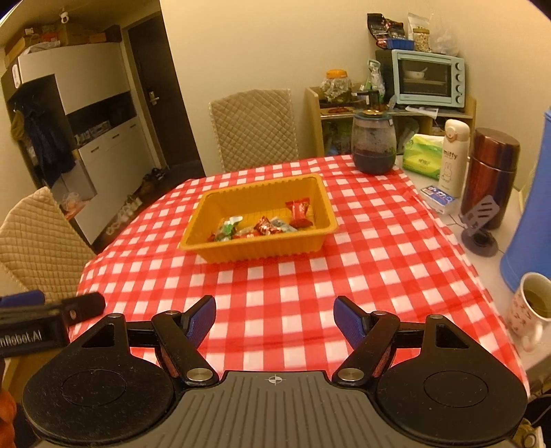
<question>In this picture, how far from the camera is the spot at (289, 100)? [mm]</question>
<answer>about 1179 mm</answer>
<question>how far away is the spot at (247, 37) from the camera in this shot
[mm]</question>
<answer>about 1126 mm</answer>
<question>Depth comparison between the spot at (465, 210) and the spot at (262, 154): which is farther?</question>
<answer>the spot at (262, 154)</answer>
